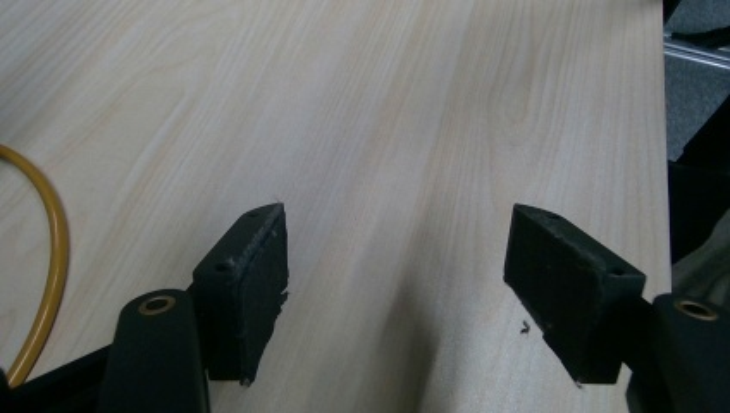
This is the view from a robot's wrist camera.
Distance of the point at (372, 171) from the lens in centimeters? approx. 16.7 cm
Is the point at (253, 26) more remote from the camera than the point at (489, 205)? yes
How far is the point at (701, 54) from where the picture was taken in centimeters? approx. 117.8 cm
